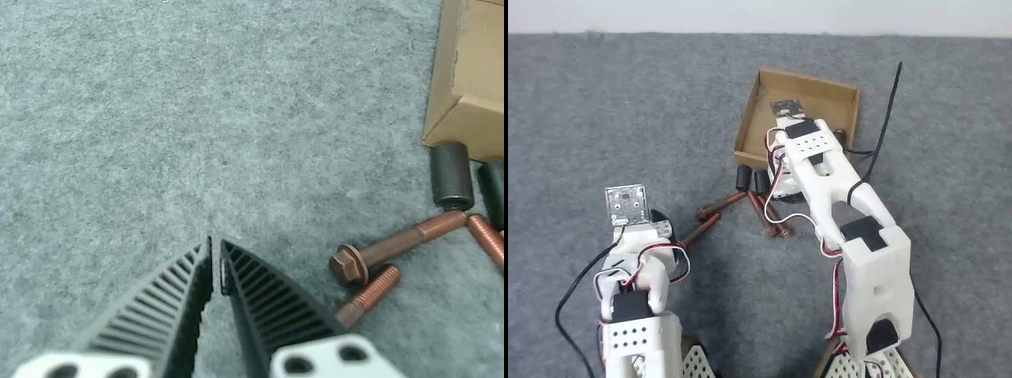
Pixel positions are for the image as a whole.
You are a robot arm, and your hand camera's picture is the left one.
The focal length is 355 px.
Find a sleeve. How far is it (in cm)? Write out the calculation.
Location: (450, 176)
Edge pixels: (448, 142), (454, 209)
Size in pixels = sqrt((454 - 448)**2 + (209 - 142)**2) = 67 px
Physical size ~ 3.4 cm
Depth = focal length * physical size / size in pixels = 355 * 3.4 / 67 = 18.0 cm
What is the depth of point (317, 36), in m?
0.23
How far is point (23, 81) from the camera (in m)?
0.22
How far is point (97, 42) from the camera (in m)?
0.23
